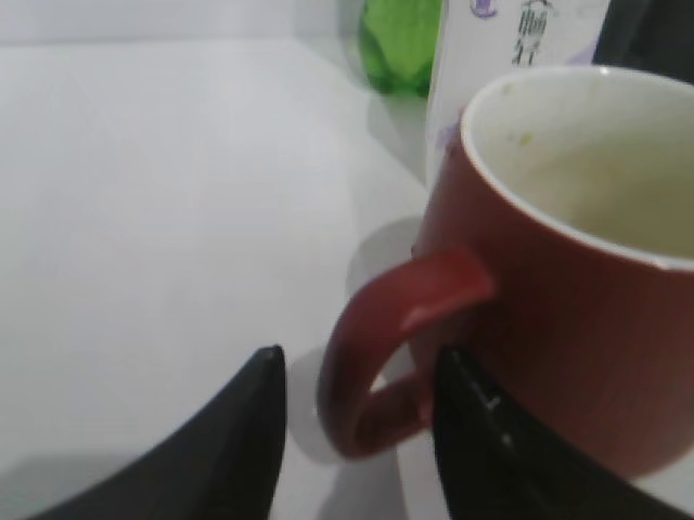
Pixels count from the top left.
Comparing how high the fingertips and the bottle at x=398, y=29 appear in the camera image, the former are lower.
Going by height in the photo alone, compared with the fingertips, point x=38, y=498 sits lower.
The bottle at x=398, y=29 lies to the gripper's right.
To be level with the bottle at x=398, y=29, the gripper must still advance 20 cm.
